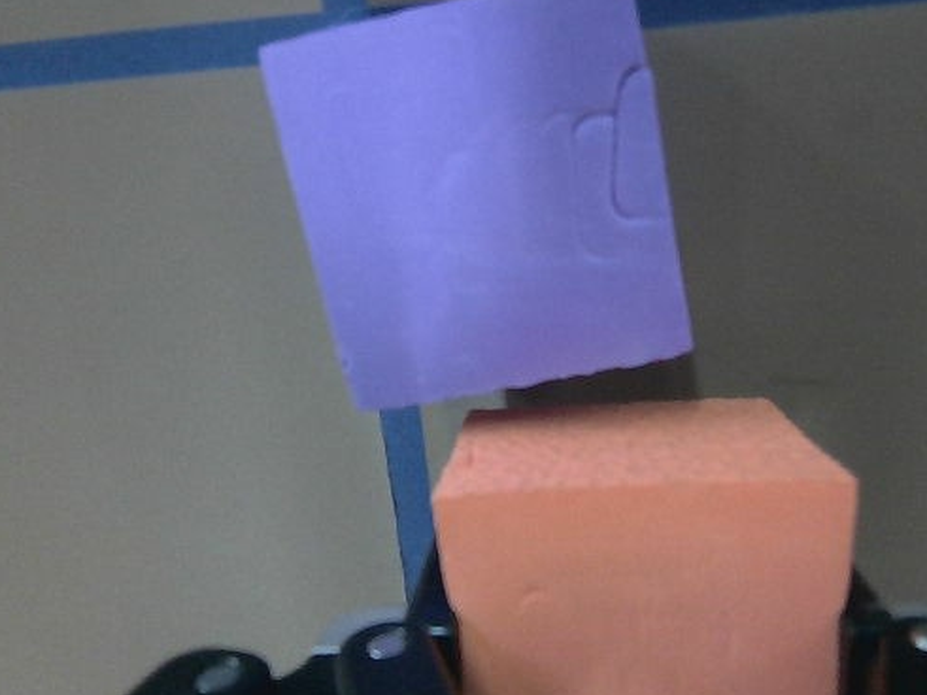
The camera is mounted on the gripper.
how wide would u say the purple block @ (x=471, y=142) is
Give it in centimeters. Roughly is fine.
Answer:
approx. 6 centimeters
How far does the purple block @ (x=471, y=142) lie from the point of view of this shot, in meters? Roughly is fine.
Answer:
approx. 0.14 meters
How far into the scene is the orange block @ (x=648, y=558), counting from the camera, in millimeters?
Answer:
approx. 118 millimeters
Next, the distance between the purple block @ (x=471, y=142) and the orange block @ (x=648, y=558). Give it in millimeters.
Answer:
approx. 67 millimeters
